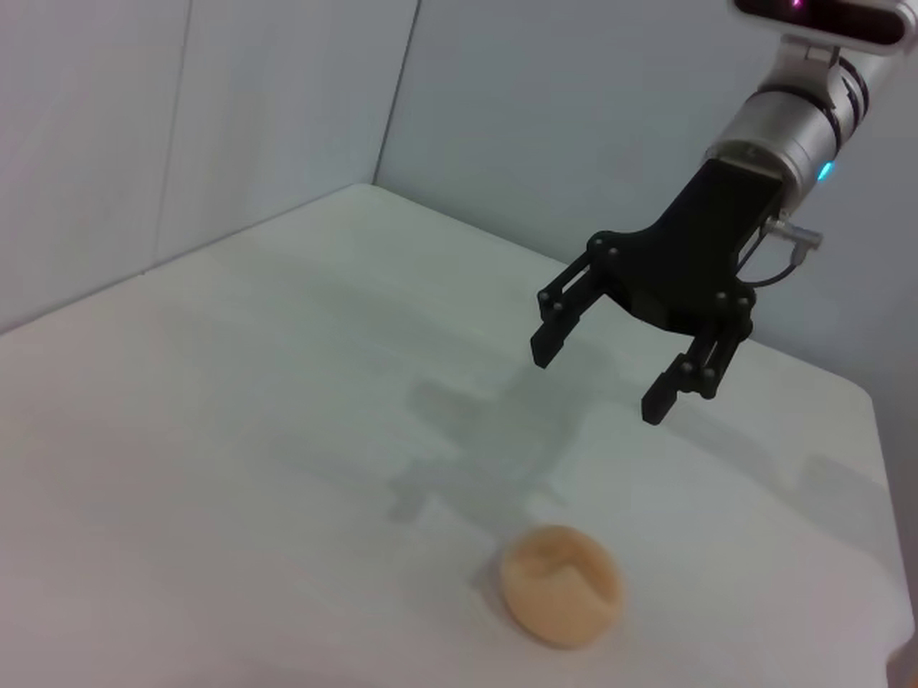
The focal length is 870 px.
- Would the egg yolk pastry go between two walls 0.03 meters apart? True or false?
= false
